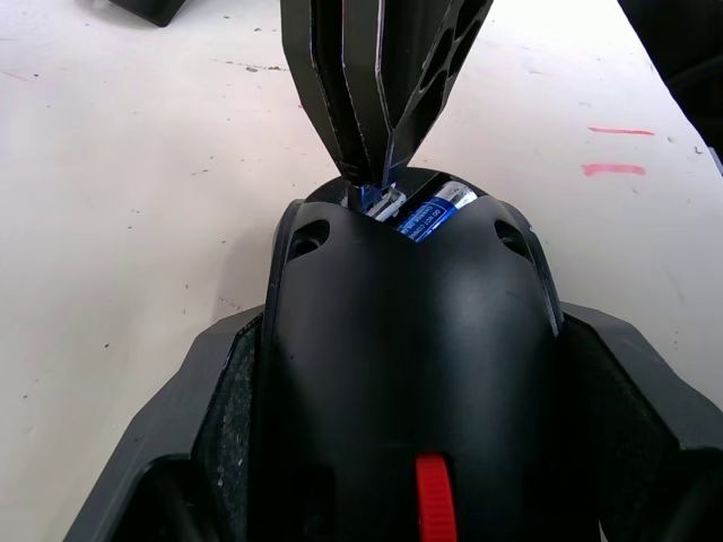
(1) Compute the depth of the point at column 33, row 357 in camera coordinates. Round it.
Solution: 10 cm
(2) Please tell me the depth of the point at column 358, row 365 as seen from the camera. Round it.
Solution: 7 cm
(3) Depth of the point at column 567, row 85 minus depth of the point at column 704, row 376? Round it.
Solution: 7 cm
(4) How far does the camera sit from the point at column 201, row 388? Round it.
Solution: 6 cm
